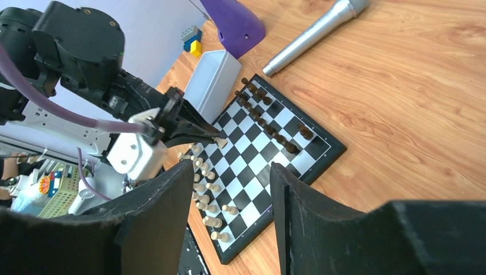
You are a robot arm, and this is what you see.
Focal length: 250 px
The chessboard located at [238, 162] — depth?
Answer:
approximately 48.6 cm
